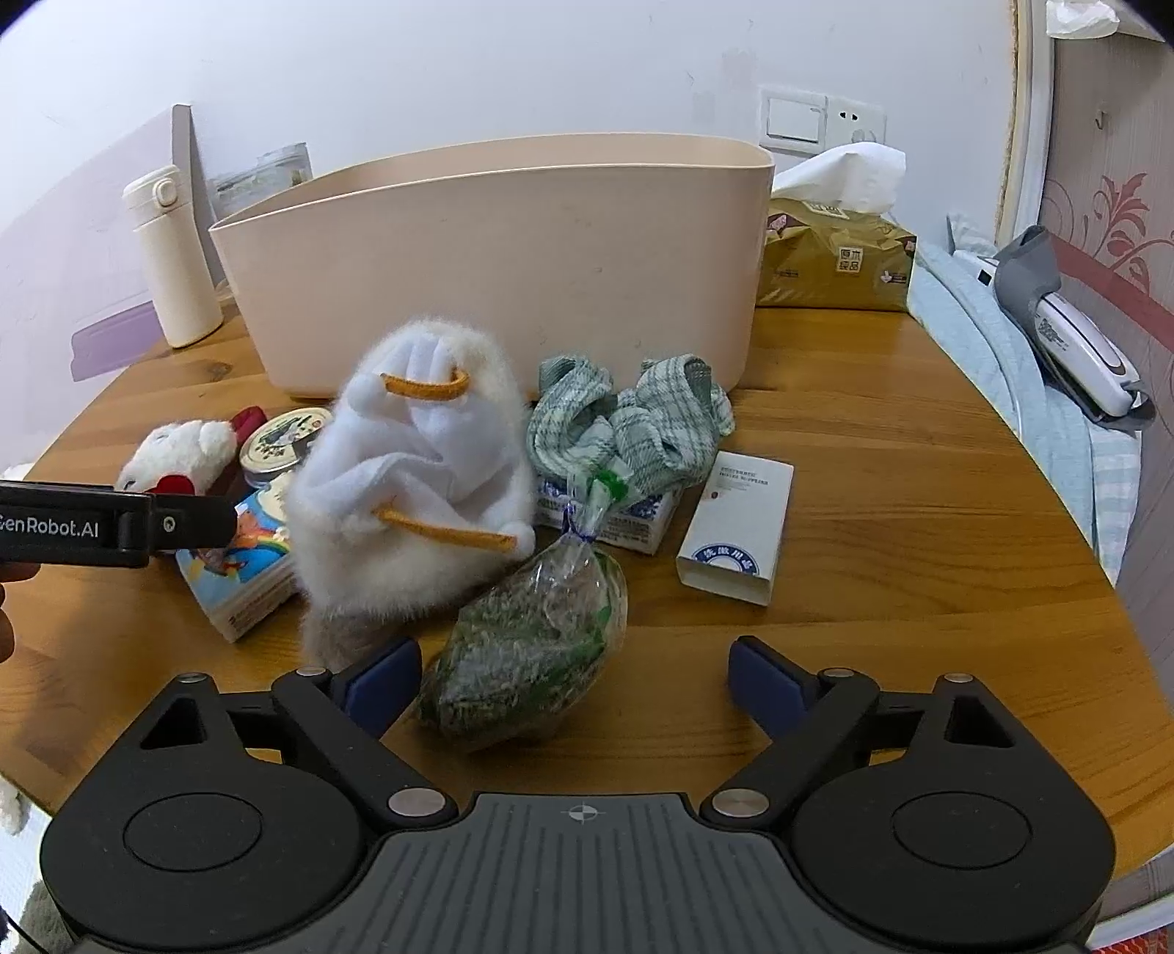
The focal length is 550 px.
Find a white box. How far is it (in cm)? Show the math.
Location: (738, 536)
Edge pixels: (692, 517), (781, 536)
Apparent size = sqrt((781 - 692)^2 + (536 - 517)^2) = 91 px
Physical size ≈ 3.2 cm
Distance from the camera = focal length * physical size / apparent size = 550 * 3.2 / 91 = 19.3 cm
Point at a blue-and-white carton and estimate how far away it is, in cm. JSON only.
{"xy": [632, 525], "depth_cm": 18.6}
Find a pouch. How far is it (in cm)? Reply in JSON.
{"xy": [419, 478], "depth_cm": 15.3}
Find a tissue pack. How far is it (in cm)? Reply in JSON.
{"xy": [837, 257], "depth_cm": 32.1}
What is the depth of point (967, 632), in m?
0.16
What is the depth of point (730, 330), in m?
0.23
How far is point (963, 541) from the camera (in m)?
0.19
